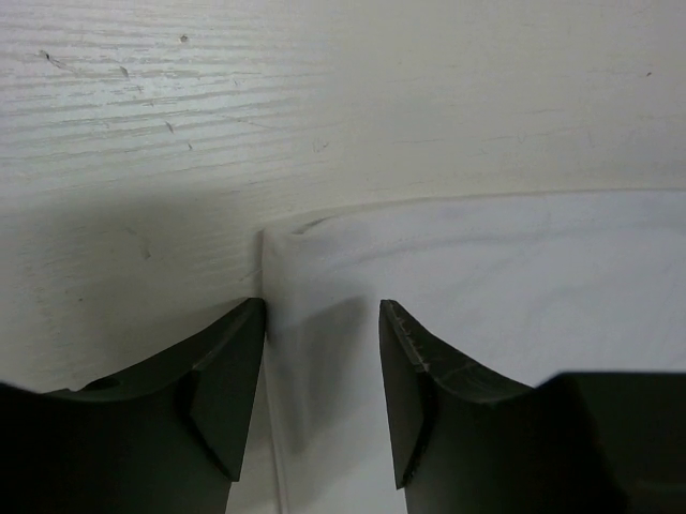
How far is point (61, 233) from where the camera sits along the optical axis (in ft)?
0.391

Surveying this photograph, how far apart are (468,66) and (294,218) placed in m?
0.093

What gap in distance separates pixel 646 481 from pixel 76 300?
0.451ft

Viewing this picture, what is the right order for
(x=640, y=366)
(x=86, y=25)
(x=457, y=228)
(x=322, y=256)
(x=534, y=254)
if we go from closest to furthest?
1. (x=86, y=25)
2. (x=322, y=256)
3. (x=457, y=228)
4. (x=534, y=254)
5. (x=640, y=366)

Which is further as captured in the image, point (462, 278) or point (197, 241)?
point (462, 278)

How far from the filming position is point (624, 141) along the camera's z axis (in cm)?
21.1

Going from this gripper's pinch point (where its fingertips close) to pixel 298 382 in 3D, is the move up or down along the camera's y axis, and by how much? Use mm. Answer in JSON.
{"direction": "down", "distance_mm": 30}

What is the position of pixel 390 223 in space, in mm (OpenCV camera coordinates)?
(22, -15, 164)

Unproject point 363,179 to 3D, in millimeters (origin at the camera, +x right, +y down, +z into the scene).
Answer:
(11, -30, 155)

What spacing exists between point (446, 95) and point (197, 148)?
9.6cm

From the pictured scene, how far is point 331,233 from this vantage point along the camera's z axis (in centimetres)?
15.4

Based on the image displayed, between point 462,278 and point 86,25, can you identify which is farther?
point 462,278

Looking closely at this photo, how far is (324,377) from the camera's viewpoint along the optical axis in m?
0.166

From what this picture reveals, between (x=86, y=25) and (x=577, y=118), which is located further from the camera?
(x=577, y=118)

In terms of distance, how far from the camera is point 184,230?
0.436 ft

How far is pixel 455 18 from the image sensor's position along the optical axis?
15.7 centimetres

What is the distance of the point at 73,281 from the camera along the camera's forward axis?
0.403 ft

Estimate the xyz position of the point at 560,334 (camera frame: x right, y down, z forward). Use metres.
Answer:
(0.119, 0.039, 0.221)

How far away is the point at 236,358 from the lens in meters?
0.111

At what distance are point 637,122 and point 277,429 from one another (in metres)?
0.229

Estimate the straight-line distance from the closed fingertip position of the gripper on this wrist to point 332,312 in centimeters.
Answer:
1.3

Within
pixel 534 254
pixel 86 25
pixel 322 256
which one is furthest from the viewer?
pixel 534 254

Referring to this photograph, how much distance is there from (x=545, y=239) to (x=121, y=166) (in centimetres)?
18.2

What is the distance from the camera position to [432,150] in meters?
0.165

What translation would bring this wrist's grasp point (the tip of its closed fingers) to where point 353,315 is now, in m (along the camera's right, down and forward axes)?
(0.013, 0.005, 0.016)

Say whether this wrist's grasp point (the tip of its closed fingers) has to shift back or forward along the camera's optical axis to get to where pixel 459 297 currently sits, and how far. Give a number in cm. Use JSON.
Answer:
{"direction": "forward", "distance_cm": 3.7}
